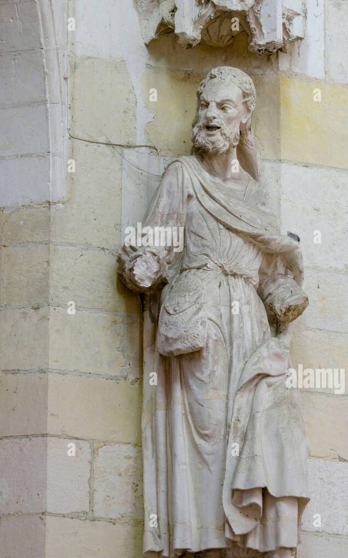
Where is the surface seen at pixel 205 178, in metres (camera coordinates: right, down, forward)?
(0.12, -0.39, 7.25)

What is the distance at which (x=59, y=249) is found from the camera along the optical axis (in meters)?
7.19

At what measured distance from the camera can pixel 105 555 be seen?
695cm

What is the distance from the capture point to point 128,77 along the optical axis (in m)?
7.50

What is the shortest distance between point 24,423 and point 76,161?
3.52 feet

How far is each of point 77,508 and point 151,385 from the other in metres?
0.55

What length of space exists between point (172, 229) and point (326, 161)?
0.87 meters

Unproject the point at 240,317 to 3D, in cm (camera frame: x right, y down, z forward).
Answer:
(25, 14, 706)

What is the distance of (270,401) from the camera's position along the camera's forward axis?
22.8 feet

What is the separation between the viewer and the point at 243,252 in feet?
23.5

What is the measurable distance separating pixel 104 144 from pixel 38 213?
40 centimetres

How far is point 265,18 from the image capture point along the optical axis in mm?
7453

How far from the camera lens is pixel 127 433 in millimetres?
7113

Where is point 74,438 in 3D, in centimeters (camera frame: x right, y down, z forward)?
(-37, 60, 700)

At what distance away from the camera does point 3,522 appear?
6916mm

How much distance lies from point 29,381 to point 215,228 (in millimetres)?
918

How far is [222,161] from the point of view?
7.32 m

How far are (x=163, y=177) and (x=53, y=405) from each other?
998 mm
